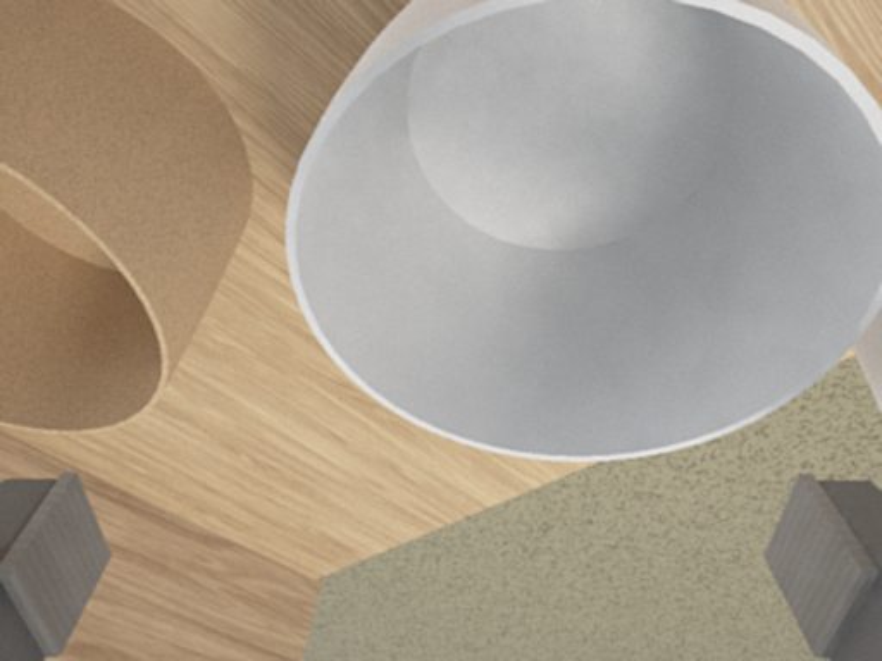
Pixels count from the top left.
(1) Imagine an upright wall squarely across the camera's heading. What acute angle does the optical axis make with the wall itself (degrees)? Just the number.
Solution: 45
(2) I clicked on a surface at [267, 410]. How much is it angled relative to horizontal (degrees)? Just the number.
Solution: 0
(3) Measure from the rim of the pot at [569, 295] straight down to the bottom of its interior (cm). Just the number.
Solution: 14.0
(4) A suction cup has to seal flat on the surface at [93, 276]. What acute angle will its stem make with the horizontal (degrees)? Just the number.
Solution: 4
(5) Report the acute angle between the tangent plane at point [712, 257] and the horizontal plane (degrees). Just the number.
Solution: 78
